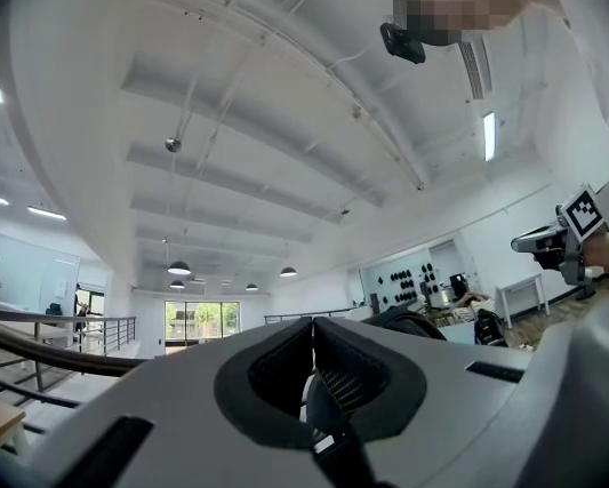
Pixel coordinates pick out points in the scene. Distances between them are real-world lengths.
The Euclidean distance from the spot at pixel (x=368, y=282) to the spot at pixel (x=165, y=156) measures 643 centimeters.
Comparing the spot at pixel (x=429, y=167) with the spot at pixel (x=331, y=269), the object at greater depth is the spot at pixel (x=331, y=269).
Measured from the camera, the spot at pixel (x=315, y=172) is 304 centimeters away.
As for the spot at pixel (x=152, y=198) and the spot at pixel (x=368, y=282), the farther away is the spot at pixel (x=368, y=282).
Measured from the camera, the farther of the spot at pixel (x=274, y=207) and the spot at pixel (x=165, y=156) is the spot at pixel (x=274, y=207).
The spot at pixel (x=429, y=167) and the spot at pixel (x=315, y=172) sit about 252 centimeters from each other.
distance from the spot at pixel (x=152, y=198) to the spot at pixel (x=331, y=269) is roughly 527 centimeters
